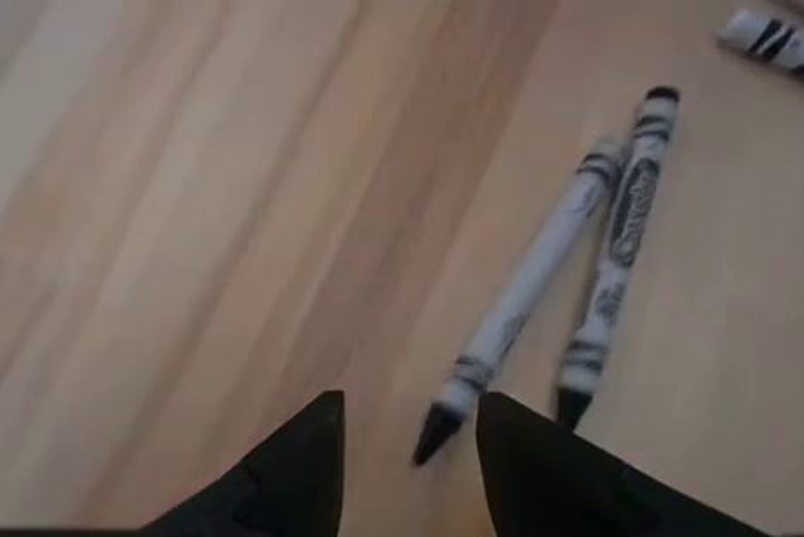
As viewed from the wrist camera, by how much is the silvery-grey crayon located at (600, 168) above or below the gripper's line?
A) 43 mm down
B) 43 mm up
B)
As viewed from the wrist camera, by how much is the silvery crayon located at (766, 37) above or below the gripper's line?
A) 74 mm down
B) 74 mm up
B)
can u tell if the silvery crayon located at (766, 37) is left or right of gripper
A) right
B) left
A)
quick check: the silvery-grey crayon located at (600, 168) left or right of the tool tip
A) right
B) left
A)
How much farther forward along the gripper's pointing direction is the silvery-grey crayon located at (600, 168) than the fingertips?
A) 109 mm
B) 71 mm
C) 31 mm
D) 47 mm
D)
